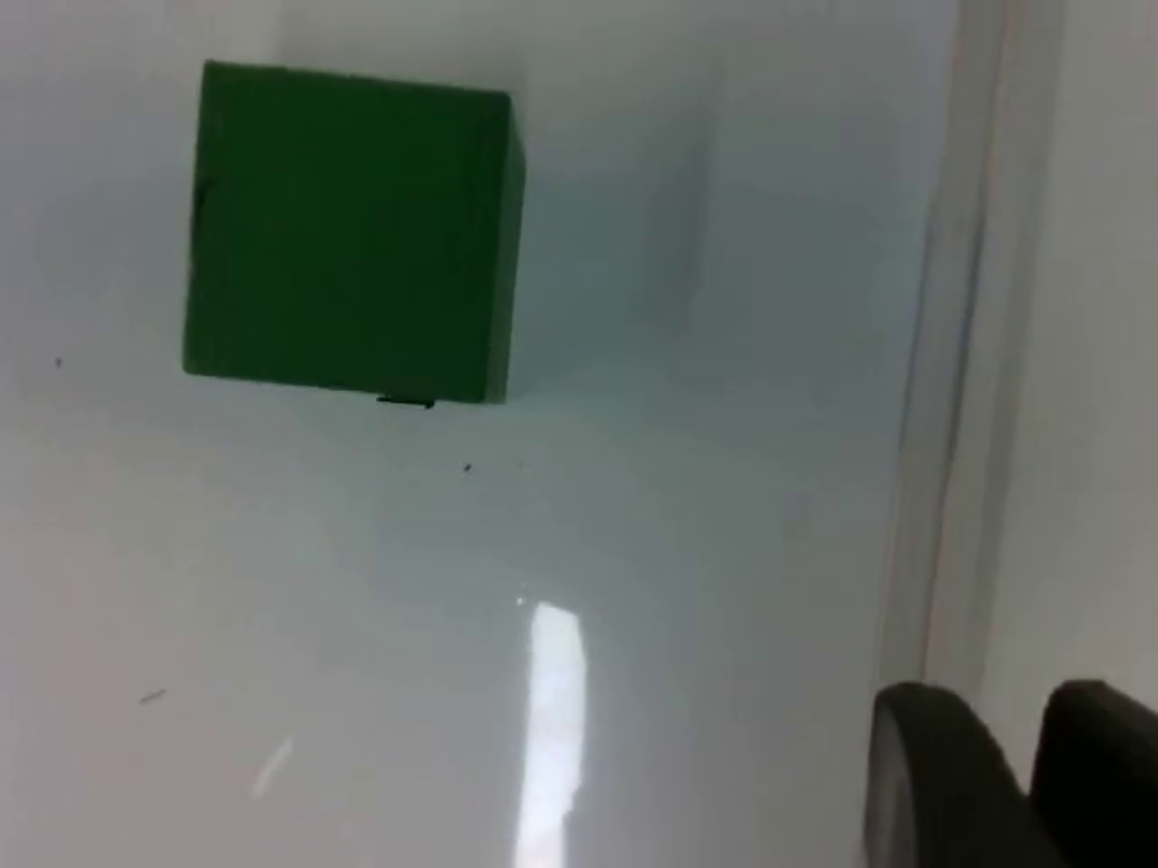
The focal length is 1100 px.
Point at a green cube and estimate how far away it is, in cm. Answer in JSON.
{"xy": [359, 199], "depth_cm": 17.4}
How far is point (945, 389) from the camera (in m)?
0.23
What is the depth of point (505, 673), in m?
0.23
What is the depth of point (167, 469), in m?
0.23
